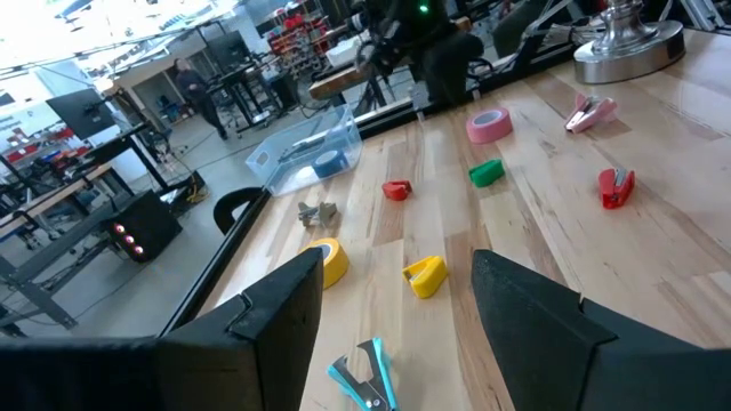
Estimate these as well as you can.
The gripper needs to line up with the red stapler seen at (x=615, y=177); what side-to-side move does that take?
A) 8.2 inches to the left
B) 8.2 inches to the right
B)

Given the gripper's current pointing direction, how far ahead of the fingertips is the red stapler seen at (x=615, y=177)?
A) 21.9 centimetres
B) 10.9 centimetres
A)

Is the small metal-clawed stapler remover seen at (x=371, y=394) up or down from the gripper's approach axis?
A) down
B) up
A)

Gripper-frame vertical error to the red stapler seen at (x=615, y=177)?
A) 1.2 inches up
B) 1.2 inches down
B)

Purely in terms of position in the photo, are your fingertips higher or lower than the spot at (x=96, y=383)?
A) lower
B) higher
B)

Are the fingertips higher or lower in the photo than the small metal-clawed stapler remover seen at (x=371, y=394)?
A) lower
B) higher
B)

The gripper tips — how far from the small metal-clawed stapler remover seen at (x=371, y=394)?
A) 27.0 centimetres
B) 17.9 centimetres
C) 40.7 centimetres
B)

